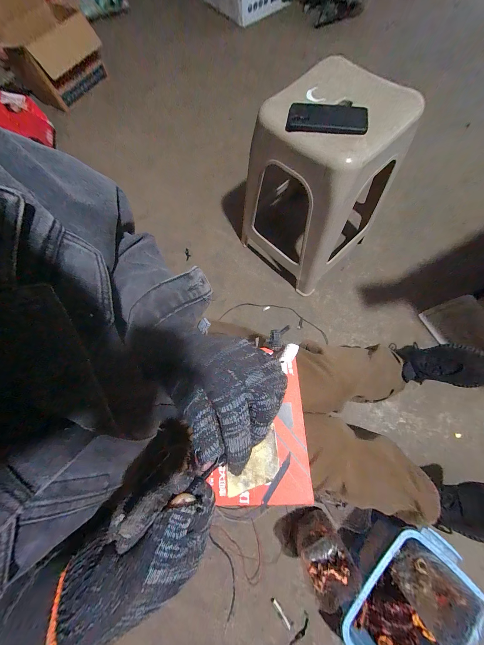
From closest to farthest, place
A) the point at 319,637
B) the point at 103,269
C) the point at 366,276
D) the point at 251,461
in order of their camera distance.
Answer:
the point at 103,269 → the point at 251,461 → the point at 319,637 → the point at 366,276

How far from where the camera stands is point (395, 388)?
1.951 feet

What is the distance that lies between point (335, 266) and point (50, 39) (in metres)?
1.76

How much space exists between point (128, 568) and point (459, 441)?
907 millimetres

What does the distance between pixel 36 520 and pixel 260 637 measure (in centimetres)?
76.5

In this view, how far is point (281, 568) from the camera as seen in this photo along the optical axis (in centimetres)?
60.4

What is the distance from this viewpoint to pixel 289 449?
0.32m

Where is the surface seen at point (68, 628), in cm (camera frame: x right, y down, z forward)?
(-11.5, 20.4, 15.2)

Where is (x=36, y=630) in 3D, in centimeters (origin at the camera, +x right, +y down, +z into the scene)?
(-15.8, 23.6, 17.5)

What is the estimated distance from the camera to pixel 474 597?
431 mm

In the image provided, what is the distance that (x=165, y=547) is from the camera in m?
0.16

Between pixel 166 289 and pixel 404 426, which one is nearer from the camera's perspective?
pixel 166 289

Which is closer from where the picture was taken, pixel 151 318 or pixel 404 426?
pixel 151 318

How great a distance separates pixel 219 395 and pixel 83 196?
24.1 cm

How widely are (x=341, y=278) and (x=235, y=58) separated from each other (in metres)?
1.25

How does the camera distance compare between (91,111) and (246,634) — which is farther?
(91,111)

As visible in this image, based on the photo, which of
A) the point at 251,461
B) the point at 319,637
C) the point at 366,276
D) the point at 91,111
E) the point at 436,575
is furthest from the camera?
the point at 91,111

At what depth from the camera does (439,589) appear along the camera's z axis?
0.45 metres

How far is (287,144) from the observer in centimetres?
47.9

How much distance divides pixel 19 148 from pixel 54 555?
363 millimetres

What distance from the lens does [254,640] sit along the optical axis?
566 mm

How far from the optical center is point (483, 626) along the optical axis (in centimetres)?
41.1

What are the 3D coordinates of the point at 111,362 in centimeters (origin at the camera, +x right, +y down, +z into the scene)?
(-13.0, 4.0, 22.8)
